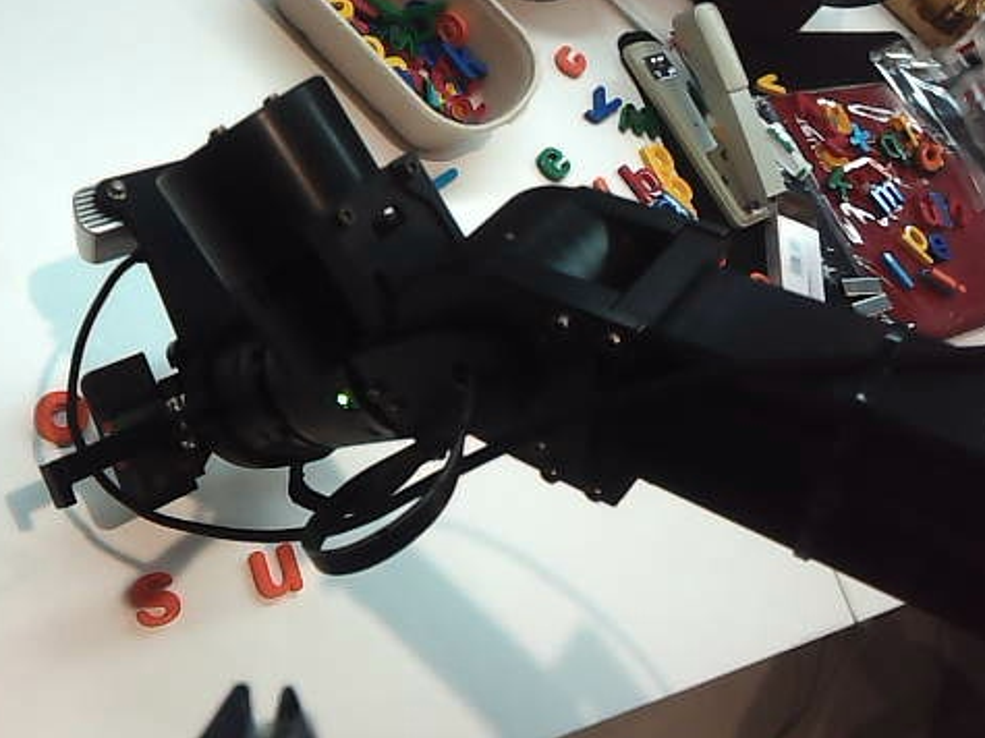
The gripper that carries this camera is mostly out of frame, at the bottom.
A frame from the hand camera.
The red letter near (x=150, y=591) lies ahead of the gripper tips, along the gripper axis, by 25.3cm.
Centering the tool tip on the red letter near (x=150, y=591) calls for a sideways translation of 8.5cm to the left.
